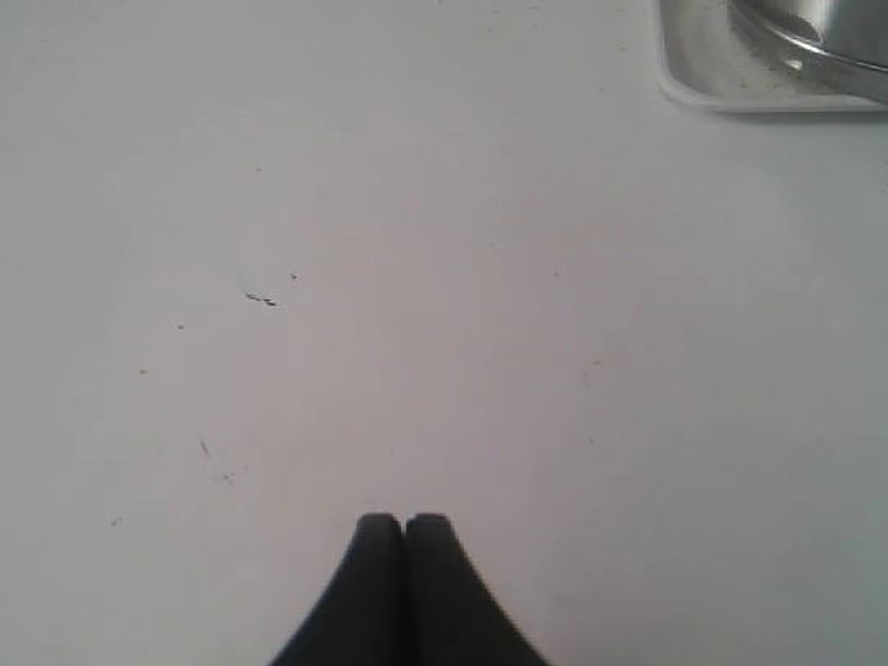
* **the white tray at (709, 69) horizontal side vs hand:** right
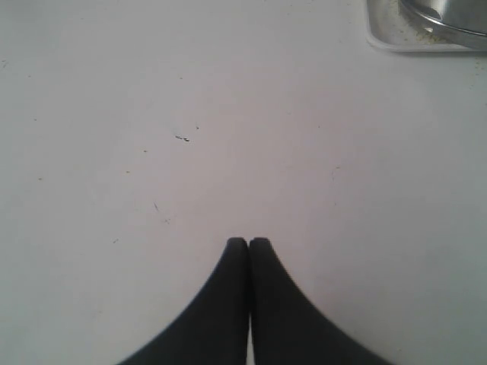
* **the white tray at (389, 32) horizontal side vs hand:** right
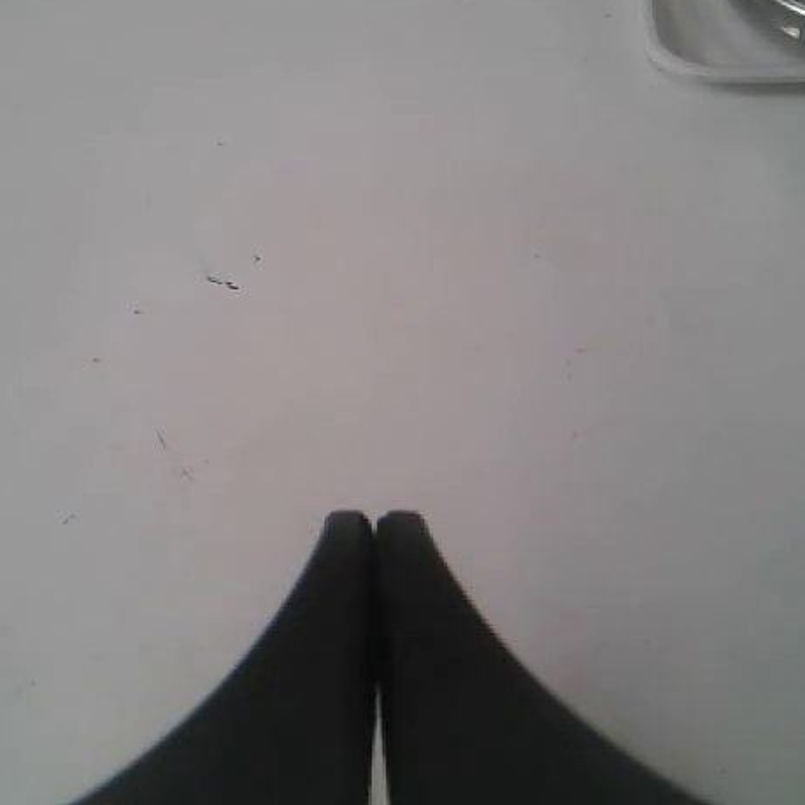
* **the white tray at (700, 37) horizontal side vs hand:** right
